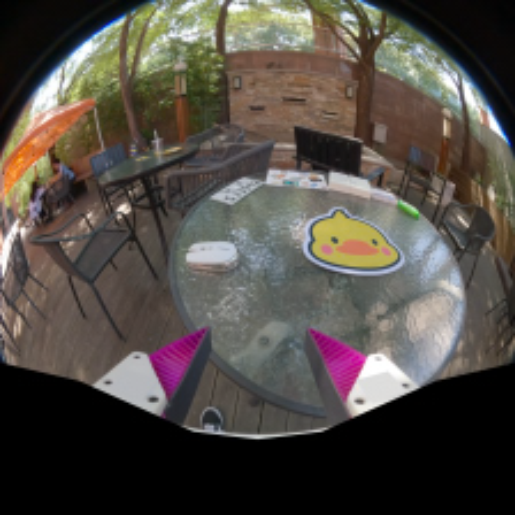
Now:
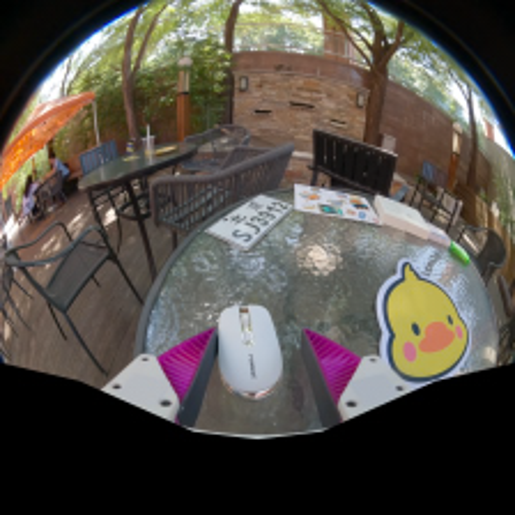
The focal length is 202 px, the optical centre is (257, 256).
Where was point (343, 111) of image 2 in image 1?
[334, 103]
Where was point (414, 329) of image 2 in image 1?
[333, 240]
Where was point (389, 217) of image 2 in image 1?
[335, 184]
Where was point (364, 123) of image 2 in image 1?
[355, 113]
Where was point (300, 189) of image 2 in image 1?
[272, 172]
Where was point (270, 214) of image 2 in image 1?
[248, 187]
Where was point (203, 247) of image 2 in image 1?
[207, 205]
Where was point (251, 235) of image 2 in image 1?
[235, 198]
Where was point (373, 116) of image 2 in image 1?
[363, 106]
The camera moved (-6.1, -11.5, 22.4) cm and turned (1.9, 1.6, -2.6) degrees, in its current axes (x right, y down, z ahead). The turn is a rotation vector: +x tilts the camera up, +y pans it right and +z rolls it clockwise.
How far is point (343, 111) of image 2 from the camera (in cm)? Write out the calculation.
Same point in image 1: (334, 103)
Lens distortion: too large to triangulate
Estimated depth ≈ 278.2 cm
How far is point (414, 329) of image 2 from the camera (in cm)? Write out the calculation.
Same point in image 1: (333, 240)
Lens distortion: too large to triangulate
Estimated depth ≈ 19.6 cm
